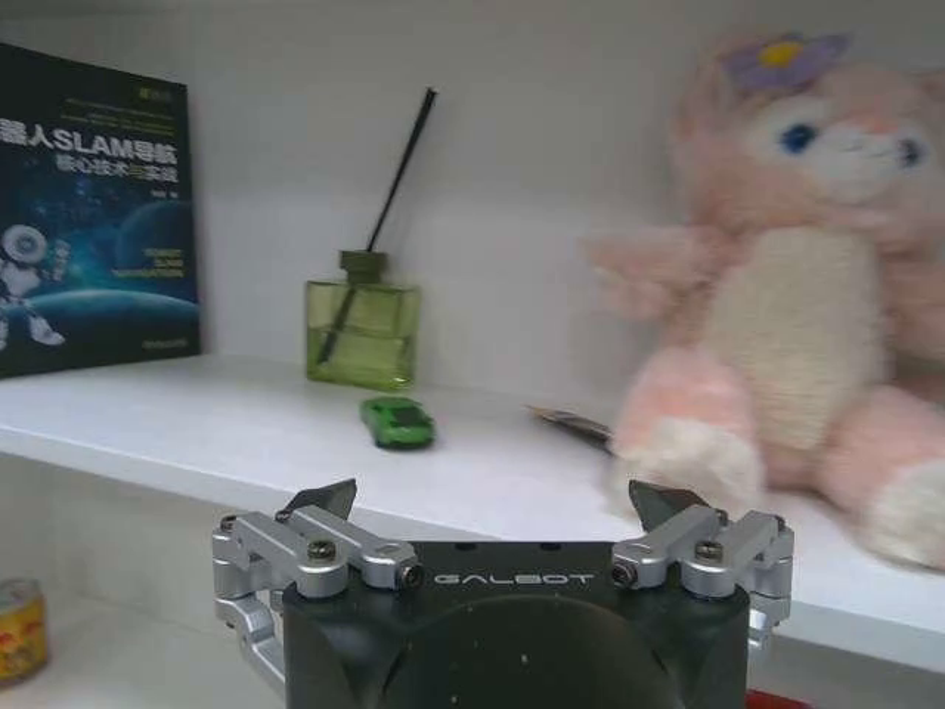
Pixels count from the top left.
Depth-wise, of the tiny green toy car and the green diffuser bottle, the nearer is the tiny green toy car.
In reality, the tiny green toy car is 4.6 cm wide.
